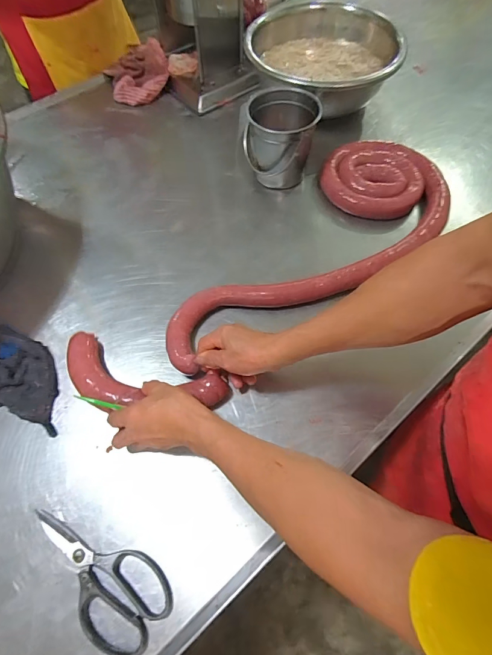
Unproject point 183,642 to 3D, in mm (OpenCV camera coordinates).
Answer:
(-70, 351, 391)

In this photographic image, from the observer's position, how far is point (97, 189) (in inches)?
28.55

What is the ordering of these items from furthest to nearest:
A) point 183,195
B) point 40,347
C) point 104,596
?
1. point 183,195
2. point 40,347
3. point 104,596

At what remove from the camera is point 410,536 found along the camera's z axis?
0.846ft

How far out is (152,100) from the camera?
0.857 meters

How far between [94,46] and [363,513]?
1.171m

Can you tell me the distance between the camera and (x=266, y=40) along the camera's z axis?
82.6cm

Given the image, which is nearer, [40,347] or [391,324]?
[391,324]

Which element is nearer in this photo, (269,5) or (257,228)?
(257,228)

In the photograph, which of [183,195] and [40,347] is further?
[183,195]

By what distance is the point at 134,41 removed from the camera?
3.161ft

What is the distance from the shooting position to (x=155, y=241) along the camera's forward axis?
663mm

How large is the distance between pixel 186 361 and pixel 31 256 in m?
0.492

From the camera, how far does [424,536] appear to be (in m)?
0.255

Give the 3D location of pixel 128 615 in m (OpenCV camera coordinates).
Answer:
(-0.136, 0.335, 0.407)

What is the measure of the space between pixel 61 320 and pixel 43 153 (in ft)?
1.451

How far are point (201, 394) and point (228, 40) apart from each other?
3.005ft

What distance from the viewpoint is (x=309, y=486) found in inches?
12.34

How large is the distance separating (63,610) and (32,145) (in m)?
0.881

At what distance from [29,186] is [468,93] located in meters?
1.065

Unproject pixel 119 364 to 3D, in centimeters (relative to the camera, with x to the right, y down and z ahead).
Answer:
(-20.2, 5.9, 55.7)

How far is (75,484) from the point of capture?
48.2cm

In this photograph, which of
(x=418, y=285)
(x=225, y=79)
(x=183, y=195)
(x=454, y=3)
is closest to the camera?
(x=418, y=285)
